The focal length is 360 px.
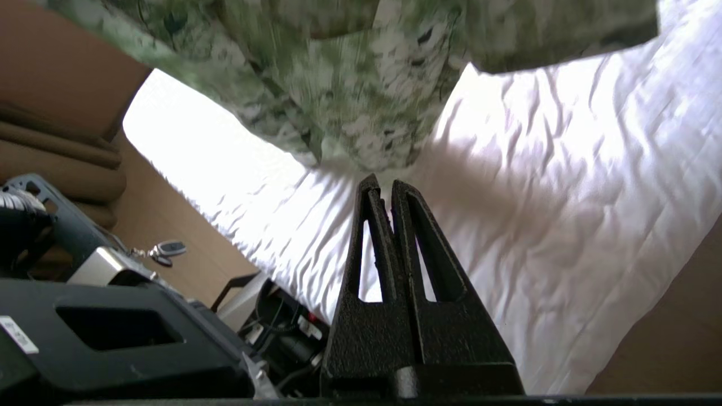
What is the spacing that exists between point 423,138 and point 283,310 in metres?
0.721

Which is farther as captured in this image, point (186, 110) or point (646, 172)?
point (186, 110)

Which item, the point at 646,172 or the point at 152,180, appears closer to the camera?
the point at 646,172

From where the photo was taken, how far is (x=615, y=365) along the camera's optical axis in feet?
3.518

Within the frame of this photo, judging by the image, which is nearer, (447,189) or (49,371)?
(49,371)

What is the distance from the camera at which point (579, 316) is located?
0.600m

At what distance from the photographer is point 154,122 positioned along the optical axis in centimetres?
88.4

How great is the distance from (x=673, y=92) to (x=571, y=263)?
34.8 centimetres

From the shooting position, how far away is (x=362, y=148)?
596mm

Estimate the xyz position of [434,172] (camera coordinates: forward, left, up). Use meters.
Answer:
(0.699, -0.141, 0.061)

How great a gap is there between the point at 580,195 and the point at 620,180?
0.069 metres

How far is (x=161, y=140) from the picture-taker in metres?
0.869

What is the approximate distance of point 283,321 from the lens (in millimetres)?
1115

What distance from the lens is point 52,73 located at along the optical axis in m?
1.404

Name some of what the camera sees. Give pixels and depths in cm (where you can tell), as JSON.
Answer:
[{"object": "bed", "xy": [564, 197], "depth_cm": 63.2}, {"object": "shirt", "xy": [350, 73]}]

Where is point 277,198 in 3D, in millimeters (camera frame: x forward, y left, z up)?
(770, 176, 13)

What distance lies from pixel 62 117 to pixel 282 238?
133.3 cm

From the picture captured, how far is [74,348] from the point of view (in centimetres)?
28.4
